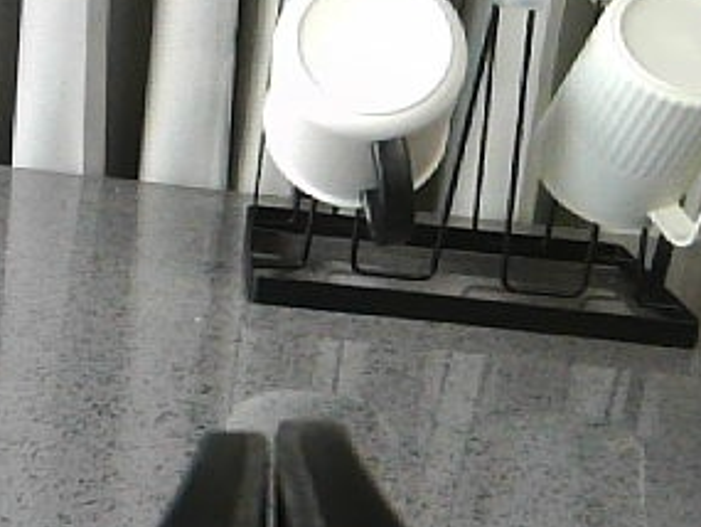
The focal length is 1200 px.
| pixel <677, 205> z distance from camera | 24 in |
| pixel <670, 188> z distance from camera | 23 in |
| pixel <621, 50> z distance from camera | 21 in |
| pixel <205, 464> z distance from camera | 4 in |
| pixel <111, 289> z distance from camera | 23 in |
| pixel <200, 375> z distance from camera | 20 in |
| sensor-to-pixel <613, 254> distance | 28 in |
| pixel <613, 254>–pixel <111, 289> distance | 12 in |
